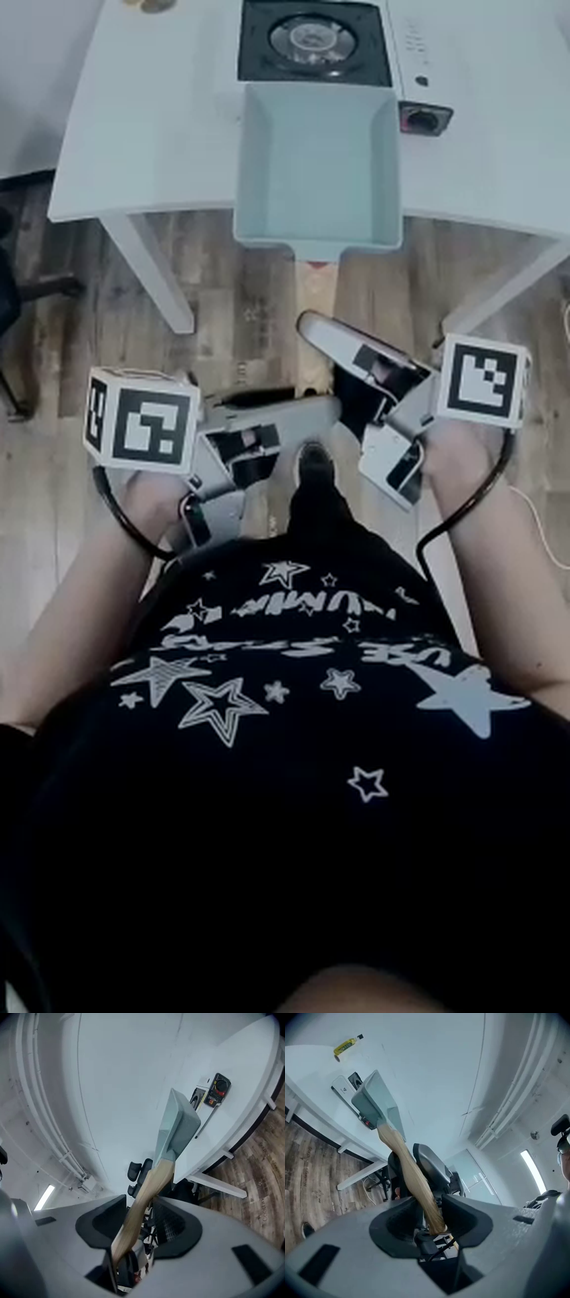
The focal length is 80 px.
Input: So how far away from us is the surface at (75,1176) in this picture (m)? No need to be exact.
Output: Around 2.7m.
Input: So how far away from us is the surface at (105,1190) in this picture (m)? No need to be exact.
Output: Around 5.3m.
Input: So how far away from us is the surface at (118,1095) in this picture (m)? No need to be exact.
Output: Around 0.8m.
Input: So how far away from us is the surface at (91,1101) in this picture (m)? No need to be exact.
Output: Around 1.0m.
Input: So how far away from us is the surface at (80,1129) in this picture (m)? No need to be exact.
Output: Around 1.5m.
